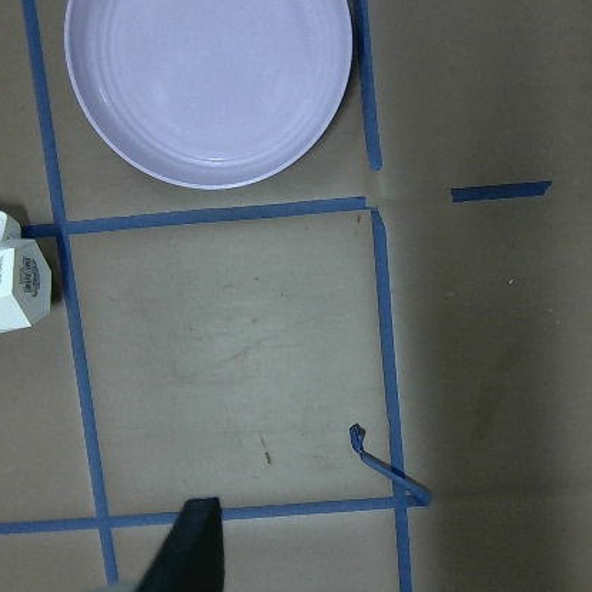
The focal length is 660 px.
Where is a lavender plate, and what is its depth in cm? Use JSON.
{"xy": [208, 50], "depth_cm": 47.1}
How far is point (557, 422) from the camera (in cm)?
51.1
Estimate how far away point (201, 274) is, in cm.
50.0
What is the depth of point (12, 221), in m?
0.482
